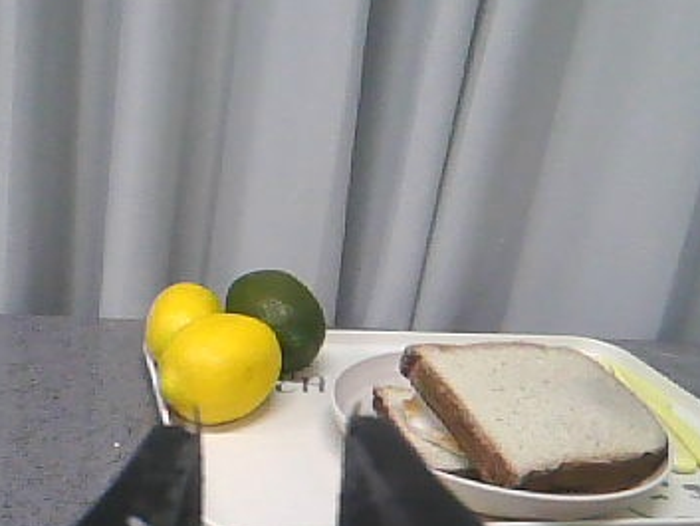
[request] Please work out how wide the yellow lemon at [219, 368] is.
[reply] 7.3 centimeters
